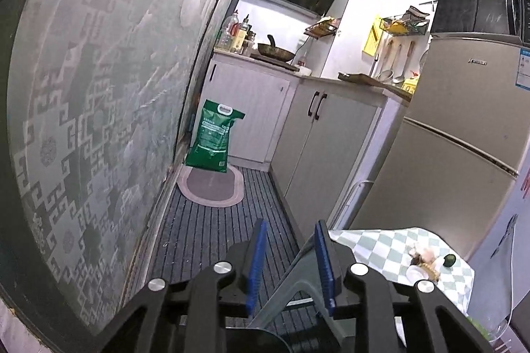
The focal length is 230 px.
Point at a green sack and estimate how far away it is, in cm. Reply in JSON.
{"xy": [208, 153], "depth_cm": 129.9}
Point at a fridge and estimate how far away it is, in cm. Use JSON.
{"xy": [460, 168], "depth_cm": 41.1}
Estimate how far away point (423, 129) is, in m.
0.541
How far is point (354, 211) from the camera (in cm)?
78.5
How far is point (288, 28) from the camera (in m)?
1.649
